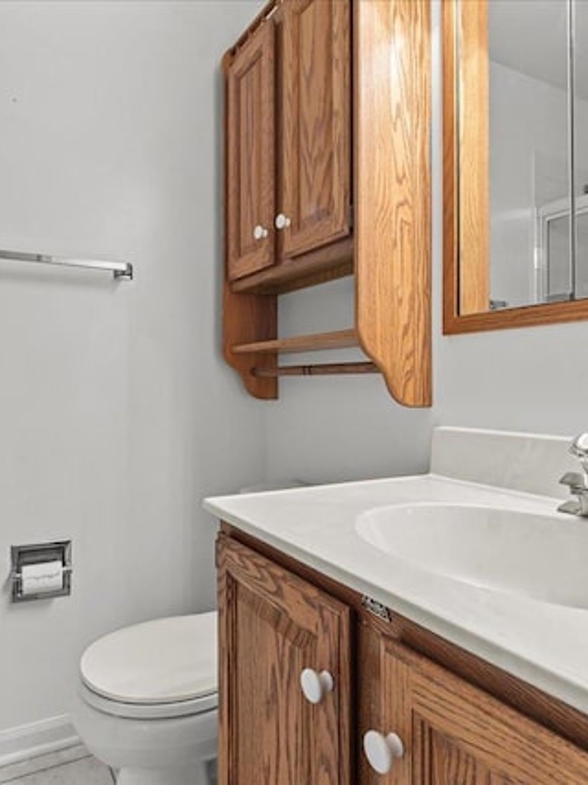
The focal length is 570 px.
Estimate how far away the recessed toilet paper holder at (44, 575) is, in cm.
154.4
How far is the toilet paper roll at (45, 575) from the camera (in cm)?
153.3
